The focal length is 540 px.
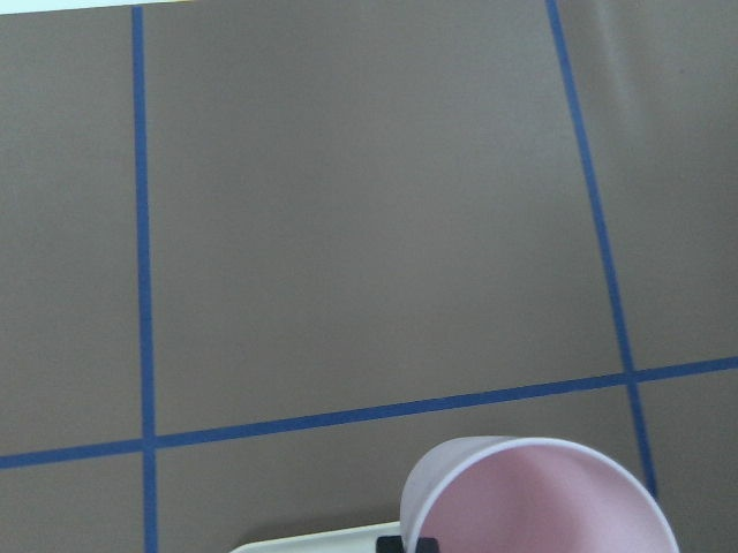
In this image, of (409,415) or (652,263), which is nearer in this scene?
(409,415)

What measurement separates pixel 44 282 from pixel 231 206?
0.545 ft

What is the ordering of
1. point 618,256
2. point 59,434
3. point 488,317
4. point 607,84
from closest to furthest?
point 59,434, point 488,317, point 618,256, point 607,84

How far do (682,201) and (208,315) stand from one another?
489 mm

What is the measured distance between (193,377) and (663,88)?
0.57m

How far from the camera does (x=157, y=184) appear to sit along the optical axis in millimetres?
478

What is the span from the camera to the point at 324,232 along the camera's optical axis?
493 millimetres

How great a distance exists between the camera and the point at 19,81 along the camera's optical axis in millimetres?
477

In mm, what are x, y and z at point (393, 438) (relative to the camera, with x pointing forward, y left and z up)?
(467, -21, -138)

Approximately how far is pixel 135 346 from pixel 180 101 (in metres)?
0.23

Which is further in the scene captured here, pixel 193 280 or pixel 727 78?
pixel 727 78

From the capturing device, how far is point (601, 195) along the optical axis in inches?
21.49

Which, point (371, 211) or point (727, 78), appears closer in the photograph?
point (371, 211)

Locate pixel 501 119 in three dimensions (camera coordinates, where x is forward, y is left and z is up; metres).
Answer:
(0.545, -0.133, 0.163)

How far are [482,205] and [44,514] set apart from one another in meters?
0.46

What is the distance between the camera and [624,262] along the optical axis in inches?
21.06

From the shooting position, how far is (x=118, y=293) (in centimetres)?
45.5

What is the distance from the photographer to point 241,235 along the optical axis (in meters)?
0.48

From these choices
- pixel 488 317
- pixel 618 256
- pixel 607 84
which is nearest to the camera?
pixel 488 317

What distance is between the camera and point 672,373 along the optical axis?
0.52 m

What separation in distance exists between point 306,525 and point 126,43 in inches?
18.20

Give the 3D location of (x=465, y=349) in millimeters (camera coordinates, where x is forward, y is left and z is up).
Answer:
(493, -88, -64)

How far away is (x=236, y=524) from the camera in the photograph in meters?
0.43
